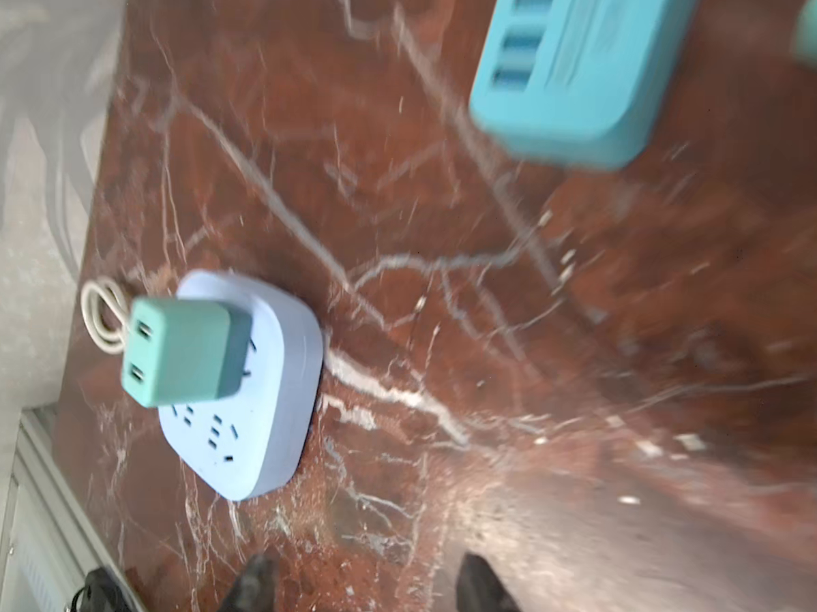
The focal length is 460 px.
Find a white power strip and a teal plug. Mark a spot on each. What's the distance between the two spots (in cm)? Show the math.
White power strip: pixel (238, 437), depth ≈ 22.5 cm
Teal plug: pixel (188, 338), depth ≈ 19.6 cm
Gap in the image plane ≈ 4.9 cm
Depth gap = 22.5 − 19.6 = 2.9 cm
Distance = √(gap in the image plane² + depth gap²) = √(4.9² + 2.9²) = 5.7 cm
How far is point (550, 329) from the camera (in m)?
0.165
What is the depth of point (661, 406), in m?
0.144
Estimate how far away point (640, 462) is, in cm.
14.7
